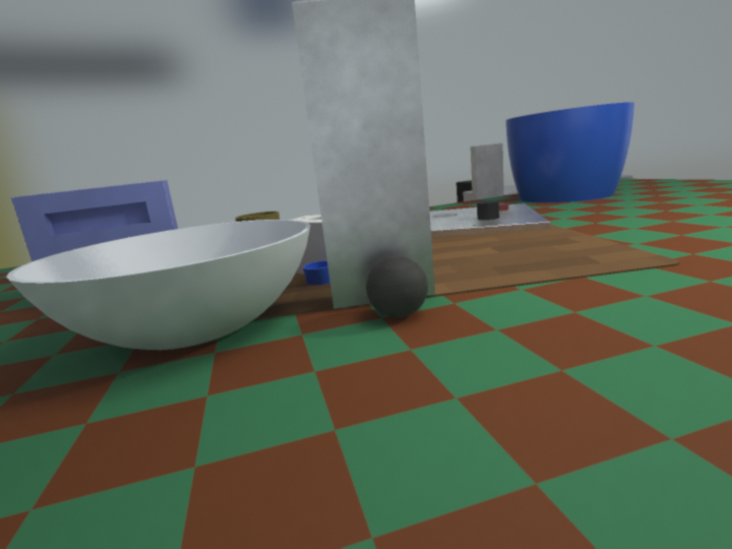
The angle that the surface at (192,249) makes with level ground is 62°.
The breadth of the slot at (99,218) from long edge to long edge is 20 mm.
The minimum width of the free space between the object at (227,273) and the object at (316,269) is 30 mm.
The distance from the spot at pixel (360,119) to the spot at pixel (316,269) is 141 mm.
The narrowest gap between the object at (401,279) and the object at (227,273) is 47 mm.
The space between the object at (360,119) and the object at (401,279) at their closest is 5 mm.
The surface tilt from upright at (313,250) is 0°.
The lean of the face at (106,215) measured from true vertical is 0°.
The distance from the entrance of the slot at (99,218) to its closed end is 10 mm.
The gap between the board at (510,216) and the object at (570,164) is 68 mm.
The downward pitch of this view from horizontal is 15°.
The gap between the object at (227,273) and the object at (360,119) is 9 mm.
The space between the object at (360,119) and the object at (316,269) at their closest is 46 mm.
